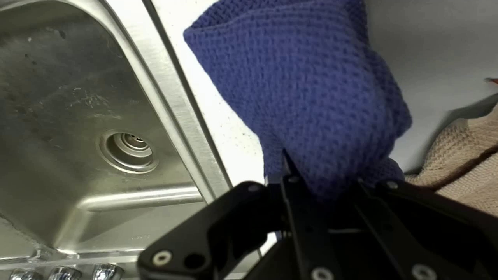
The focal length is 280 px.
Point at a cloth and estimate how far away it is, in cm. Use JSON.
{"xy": [465, 143], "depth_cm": 27.3}
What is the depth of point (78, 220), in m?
0.61
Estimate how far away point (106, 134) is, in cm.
52.5
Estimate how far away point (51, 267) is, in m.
0.59
